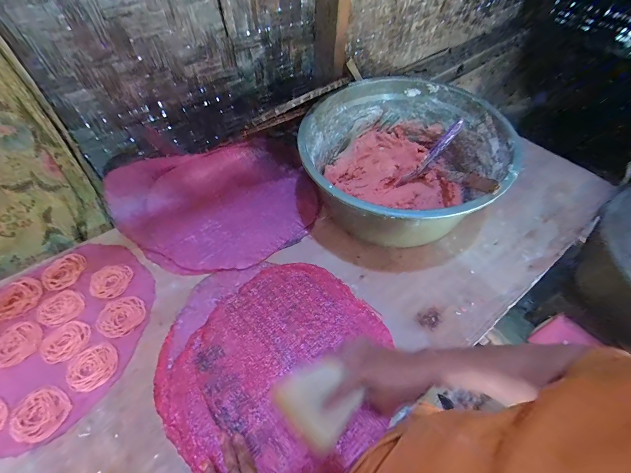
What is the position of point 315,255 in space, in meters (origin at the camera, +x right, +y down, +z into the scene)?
(0.000, 0.041, 0.616)

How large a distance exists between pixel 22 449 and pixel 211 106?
800 mm

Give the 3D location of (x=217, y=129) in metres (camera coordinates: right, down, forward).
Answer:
(-0.296, -0.326, 0.866)

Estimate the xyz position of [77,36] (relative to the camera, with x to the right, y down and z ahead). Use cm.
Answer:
(-46.0, -38.6, 55.1)

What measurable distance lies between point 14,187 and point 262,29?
26.35 inches

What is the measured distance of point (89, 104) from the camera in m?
0.638

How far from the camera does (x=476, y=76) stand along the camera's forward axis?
4.236ft

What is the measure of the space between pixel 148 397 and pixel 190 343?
0.307 ft

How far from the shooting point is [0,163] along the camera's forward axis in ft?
1.745

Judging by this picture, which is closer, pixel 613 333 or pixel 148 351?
pixel 148 351

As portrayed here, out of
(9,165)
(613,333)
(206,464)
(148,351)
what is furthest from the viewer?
(613,333)

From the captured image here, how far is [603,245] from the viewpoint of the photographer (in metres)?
0.612

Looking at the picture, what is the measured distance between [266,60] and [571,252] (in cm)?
92.4

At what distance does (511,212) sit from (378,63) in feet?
2.508

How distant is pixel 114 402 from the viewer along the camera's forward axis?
446mm

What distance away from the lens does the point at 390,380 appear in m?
0.423

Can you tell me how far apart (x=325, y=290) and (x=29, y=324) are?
21.35 inches

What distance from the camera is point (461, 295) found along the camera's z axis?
55.1 centimetres

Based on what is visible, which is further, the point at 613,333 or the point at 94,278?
the point at 613,333

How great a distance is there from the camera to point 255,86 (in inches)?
33.25

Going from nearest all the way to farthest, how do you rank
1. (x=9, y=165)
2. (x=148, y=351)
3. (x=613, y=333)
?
(x=148, y=351), (x=9, y=165), (x=613, y=333)

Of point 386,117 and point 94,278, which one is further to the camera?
point 386,117

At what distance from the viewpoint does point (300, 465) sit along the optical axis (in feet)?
1.335
